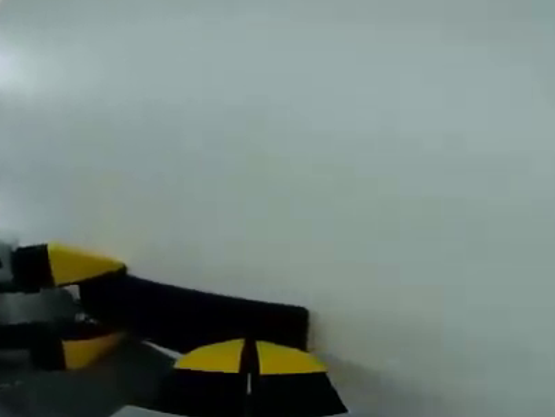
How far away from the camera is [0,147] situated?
223 mm

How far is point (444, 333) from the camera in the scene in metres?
0.110

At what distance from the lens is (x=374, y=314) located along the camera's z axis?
0.393 ft

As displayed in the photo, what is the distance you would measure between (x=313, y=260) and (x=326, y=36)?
106 millimetres

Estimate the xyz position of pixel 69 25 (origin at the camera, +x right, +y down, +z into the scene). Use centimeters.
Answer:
(-19.2, -17.4, 18.1)

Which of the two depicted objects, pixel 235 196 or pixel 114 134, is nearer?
pixel 235 196

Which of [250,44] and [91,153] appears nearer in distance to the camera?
[250,44]

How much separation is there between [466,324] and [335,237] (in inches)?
3.07

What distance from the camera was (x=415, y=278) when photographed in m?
0.115

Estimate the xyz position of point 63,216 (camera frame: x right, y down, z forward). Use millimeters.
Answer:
(-161, 8, 177)

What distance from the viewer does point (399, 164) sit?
0.116 m

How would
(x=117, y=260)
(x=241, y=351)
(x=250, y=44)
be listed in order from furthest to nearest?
1. (x=117, y=260)
2. (x=250, y=44)
3. (x=241, y=351)

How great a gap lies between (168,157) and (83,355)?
0.130 meters

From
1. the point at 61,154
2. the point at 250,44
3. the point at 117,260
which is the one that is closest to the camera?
the point at 250,44

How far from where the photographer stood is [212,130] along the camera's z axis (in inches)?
5.48

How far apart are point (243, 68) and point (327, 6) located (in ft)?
0.182

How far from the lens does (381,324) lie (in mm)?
119

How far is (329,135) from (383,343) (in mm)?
98

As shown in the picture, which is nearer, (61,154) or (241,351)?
(241,351)

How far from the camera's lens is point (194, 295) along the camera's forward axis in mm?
137

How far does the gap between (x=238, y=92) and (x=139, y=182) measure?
0.076m

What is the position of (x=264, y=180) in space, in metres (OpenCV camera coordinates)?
(-0.006, -0.012, 0.132)

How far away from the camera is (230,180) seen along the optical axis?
137 mm
